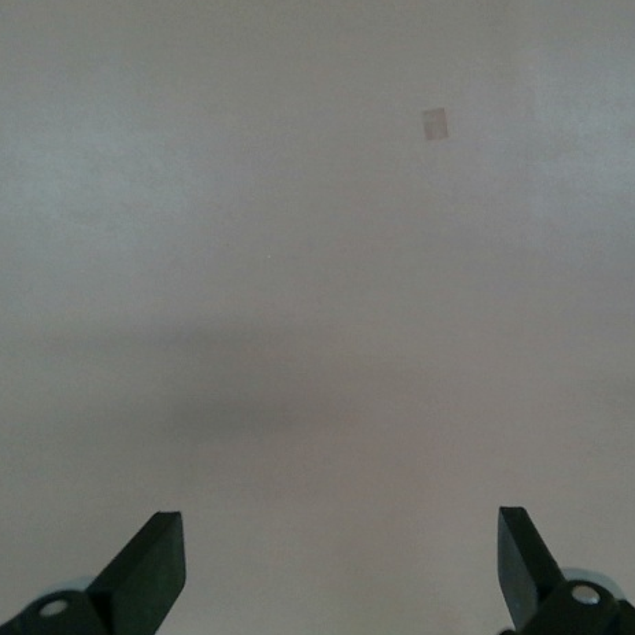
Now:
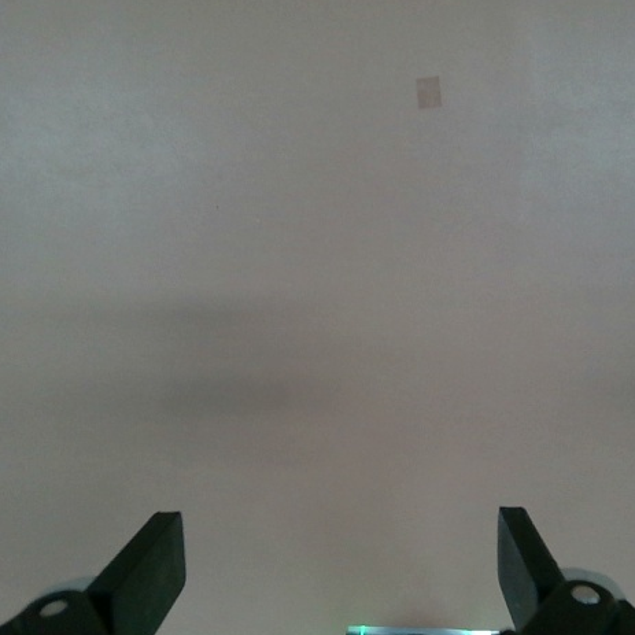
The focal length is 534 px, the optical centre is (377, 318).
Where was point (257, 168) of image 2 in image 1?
[266, 204]
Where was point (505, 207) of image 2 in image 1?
[515, 234]
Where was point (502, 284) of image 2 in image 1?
[516, 311]
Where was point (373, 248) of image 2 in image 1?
[385, 280]
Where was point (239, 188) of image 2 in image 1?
[249, 225]
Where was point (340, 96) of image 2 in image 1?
[347, 131]
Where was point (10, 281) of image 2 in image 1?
[22, 325]
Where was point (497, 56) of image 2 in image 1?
[501, 87]
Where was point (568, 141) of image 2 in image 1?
[576, 167]
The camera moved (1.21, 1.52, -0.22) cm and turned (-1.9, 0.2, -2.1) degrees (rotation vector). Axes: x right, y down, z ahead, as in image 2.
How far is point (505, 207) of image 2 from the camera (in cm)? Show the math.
Match in image 1: (515, 234)
Lens distortion: small
Without the rotation = (515, 234) rotated by (1.9, -0.2, 2.1) degrees = (517, 221)
Shift in y = 221 − 207 = 14 px
Pixels from centre = 221 − 318 = -97 px
Depth = (focal length × move down − pixels from centre × move ahead) / shift = (534 × 1.52 − (-97) × (-0.22)) / 14 = (811.68 − 21.34) / 14 = 790.34 / 14 = 56.5 cm
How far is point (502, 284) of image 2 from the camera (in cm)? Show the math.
Match in image 1: (516, 311)
Lens distortion: small
Without the rotation = (516, 311) rotated by (1.9, -0.2, 2.1) degrees = (515, 298)
Shift in y = 298 − 284 = 14 px
Pixels from centre = 298 − 318 = -20 px
Depth = (focal length × move down − pixels from centre × move ahead) / shift = (534 × 1.52 − (-20) × (-0.22)) / 14 = (811.68 − 4.4) / 14 = 807.28 / 14 = 57.7 cm
